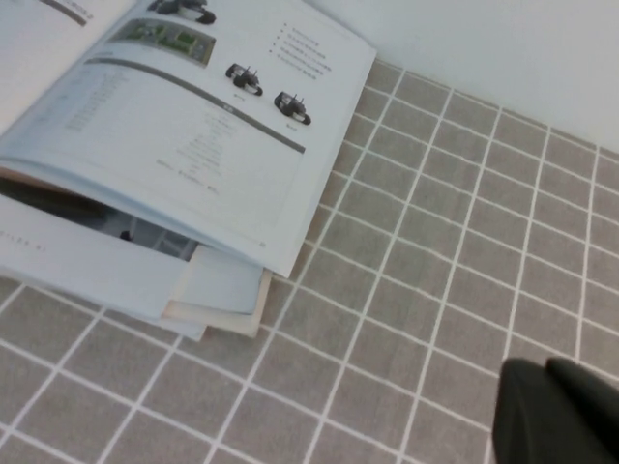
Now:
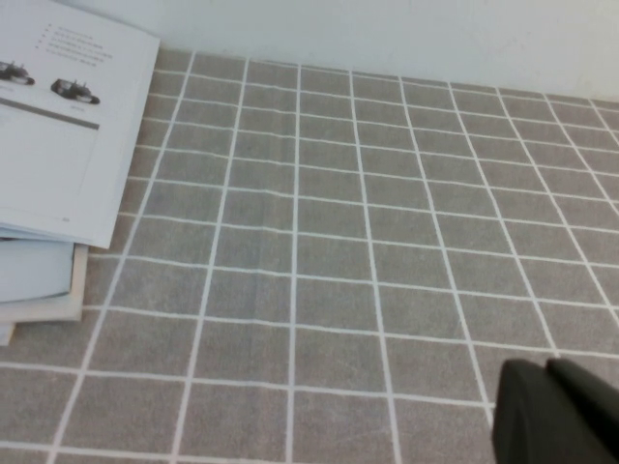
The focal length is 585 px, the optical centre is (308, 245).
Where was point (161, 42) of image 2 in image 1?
[377, 54]
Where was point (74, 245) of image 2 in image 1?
[264, 269]
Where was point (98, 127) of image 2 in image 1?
[304, 150]
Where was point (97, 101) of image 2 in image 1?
[308, 122]
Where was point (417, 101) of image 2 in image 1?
[607, 180]
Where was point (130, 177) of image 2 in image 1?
[319, 205]
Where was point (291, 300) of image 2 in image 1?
[422, 370]
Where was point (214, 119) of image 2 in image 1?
[403, 155]
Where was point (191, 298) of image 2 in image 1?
[340, 341]
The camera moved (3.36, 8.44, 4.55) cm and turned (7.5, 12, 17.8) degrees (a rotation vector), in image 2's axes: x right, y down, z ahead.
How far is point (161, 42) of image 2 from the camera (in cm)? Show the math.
In image 1: (377, 54)
Lens distortion: small
Without the rotation = (377, 54) rotated by (-7.5, -12, -17.8) degrees = (207, 141)
Parallax in y = 141 - 42 = 99 px
Pixels from centre = 141 - 245 = -104 px
Depth = (focal length * move down - pixels from centre * move ahead) / parallax = (585 * 8.44 - (-104) * 4.55) / 99 = (4937.4 - (-473.2)) / 99 = 5410.6 / 99 = 54.7 cm
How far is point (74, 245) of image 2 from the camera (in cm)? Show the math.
In image 1: (264, 269)
Lens distortion: small
Without the rotation = (264, 269) rotated by (-7.5, -12, -17.8) degrees = (159, 381)
Parallax in y = 381 - 245 = 136 px
Pixels from centre = 381 - 245 = 136 px
Depth = (focal length * move down - pixels from centre * move ahead) / parallax = (585 * 8.44 - 136 * 4.55) / 136 = (4937.4 - 618.8) / 136 = 4318.6 / 136 = 31.8 cm
